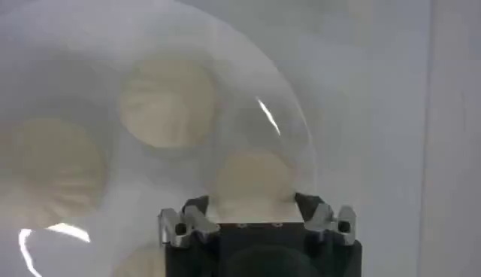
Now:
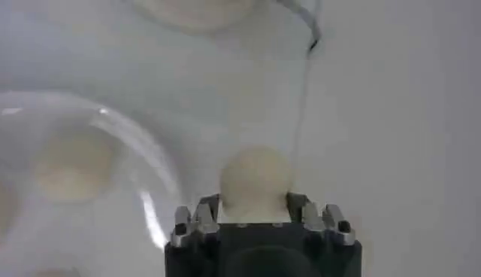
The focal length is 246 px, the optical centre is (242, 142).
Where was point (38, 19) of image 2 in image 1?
out of view
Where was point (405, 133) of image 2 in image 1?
out of view
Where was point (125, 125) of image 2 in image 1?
[227, 33]
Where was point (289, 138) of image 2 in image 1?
[432, 43]
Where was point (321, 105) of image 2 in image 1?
out of view
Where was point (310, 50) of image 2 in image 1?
out of view
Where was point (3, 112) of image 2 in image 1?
[72, 26]
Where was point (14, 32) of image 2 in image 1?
out of view
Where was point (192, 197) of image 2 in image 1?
[320, 134]
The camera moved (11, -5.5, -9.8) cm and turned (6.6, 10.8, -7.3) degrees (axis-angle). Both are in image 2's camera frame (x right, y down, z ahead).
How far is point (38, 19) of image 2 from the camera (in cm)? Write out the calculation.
Same point in image 1: out of view, so can't triangulate
Estimated depth ≈ 30.4 cm
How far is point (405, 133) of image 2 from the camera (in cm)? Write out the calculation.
Same point in image 1: out of view, so can't triangulate
Estimated depth ≈ 64.1 cm
